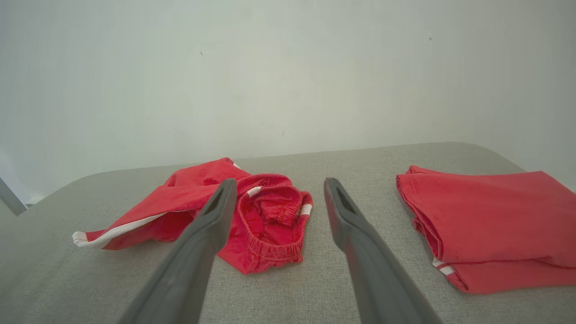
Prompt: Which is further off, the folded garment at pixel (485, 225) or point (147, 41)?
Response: point (147, 41)

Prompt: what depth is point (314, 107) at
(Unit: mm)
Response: 589 mm

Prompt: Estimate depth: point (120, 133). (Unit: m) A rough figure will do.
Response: 0.71 m

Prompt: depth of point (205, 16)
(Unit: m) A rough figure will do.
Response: 0.52 m

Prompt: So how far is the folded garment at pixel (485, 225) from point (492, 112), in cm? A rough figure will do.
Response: 47 cm

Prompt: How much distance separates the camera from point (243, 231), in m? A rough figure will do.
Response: 0.26 m

